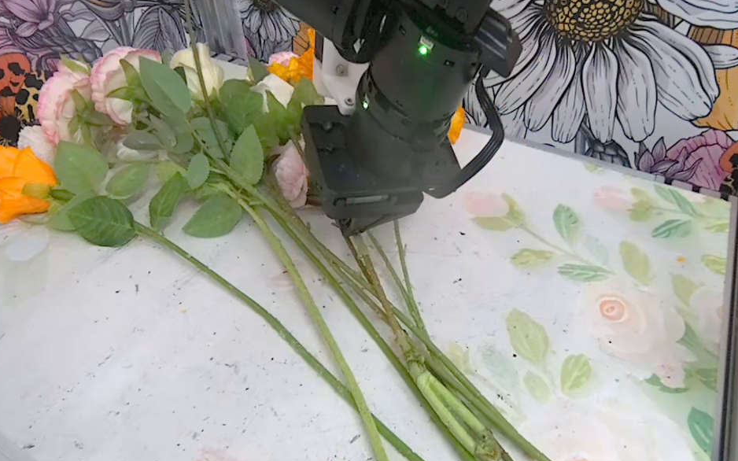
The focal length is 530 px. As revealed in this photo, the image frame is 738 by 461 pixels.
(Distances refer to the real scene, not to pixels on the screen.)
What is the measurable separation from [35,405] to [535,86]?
57.1 centimetres

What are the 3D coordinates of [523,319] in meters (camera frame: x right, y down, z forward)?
(0.125, 0.067, 0.408)

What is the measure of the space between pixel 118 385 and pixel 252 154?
0.705 ft

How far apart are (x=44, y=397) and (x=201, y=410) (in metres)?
0.11

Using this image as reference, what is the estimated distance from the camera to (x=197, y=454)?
13.55 inches

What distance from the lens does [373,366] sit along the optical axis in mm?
384

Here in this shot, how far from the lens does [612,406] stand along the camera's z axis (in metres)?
0.34

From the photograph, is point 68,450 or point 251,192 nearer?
point 68,450

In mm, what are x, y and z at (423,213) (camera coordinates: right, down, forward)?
(55, -14, 515)

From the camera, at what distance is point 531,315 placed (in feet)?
1.34

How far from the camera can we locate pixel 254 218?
19.50 inches

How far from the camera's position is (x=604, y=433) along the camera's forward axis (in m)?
0.33

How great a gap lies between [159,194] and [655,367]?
0.44 metres

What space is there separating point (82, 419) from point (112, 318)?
0.09 m

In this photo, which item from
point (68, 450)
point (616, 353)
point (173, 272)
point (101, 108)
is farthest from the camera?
point (101, 108)

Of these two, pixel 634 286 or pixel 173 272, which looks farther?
pixel 173 272

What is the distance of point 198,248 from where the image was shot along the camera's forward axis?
494mm

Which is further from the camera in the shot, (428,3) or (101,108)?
(101,108)

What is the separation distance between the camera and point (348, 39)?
29.8cm

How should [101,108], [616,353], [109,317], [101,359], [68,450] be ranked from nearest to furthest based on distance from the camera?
[68,450], [616,353], [101,359], [109,317], [101,108]

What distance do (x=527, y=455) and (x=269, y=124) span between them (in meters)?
0.36

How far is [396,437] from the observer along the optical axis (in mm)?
337

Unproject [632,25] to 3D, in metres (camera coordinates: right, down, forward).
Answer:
(0.281, -0.201, 0.552)
